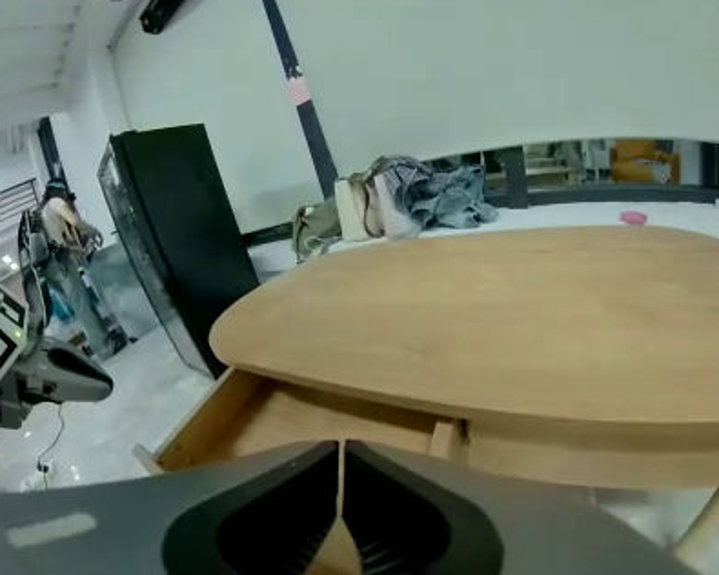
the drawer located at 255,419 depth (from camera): 14.6 in.
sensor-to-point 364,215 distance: 40.4 in.
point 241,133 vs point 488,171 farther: Point 241,133.
